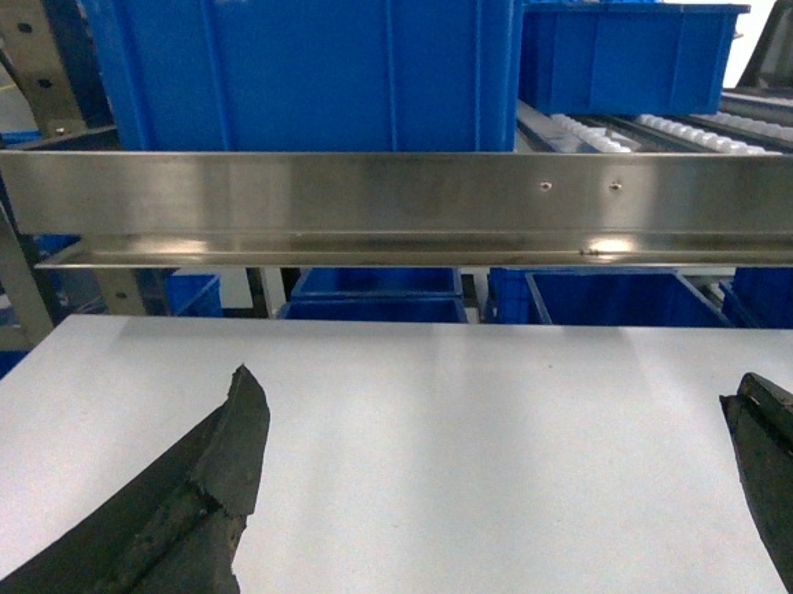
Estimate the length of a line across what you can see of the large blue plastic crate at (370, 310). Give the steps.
True span ~ 35.0 cm
Edges: (280, 310), (464, 310)
Span in the image = 464 - 280 = 184 px
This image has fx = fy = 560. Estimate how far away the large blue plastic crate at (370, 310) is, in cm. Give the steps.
Depth = focal length * true span / span in the image = 560 * 35.0 / 184 = 106.5 cm
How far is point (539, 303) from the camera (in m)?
1.097
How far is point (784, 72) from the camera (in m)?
2.002
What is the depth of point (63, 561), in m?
0.068
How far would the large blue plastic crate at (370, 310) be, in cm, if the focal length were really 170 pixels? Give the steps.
Depth = focal length * true span / span in the image = 170 * 35.0 / 184 = 32.3 cm
